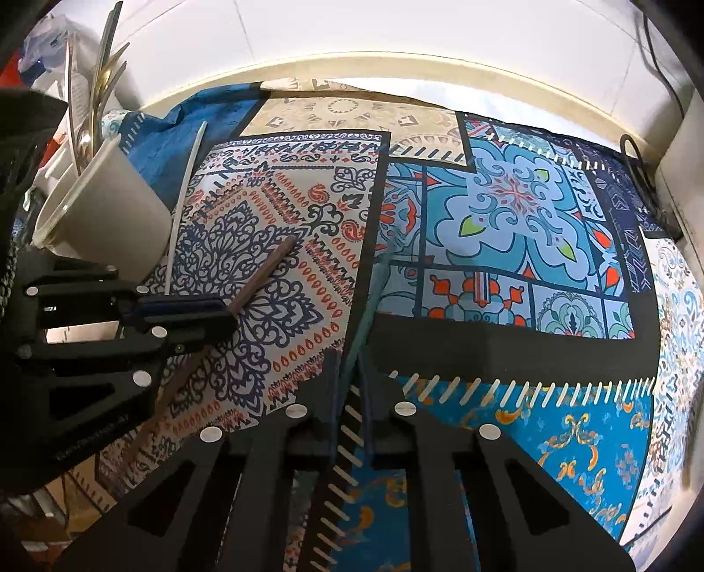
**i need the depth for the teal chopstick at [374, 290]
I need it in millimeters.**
The depth is 141 mm.

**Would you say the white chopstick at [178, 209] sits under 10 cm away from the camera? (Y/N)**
N

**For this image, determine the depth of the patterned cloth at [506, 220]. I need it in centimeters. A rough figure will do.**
The camera is 15 cm from the patterned cloth at [506, 220].

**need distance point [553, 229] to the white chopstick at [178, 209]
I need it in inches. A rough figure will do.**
Roughly 11 in.

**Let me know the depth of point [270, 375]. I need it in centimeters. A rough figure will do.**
Point [270, 375] sits about 13 cm away.

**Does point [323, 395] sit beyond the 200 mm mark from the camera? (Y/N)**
N

